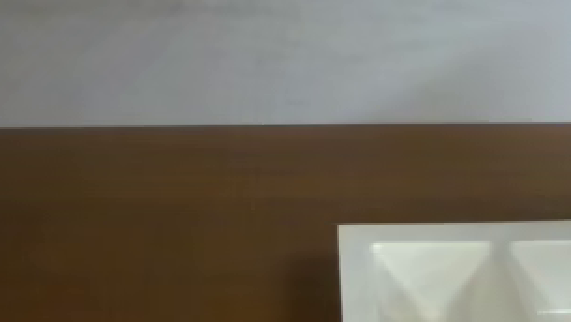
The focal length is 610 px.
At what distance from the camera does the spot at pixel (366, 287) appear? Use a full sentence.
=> The z-distance from the camera to the spot at pixel (366, 287) is 0.306 meters.
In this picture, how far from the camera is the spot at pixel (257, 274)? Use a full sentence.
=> Measured from the camera, the spot at pixel (257, 274) is 0.402 meters away.
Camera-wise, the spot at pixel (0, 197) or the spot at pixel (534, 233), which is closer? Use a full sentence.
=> Of the spot at pixel (0, 197) and the spot at pixel (534, 233), nearest the camera position is the spot at pixel (534, 233).
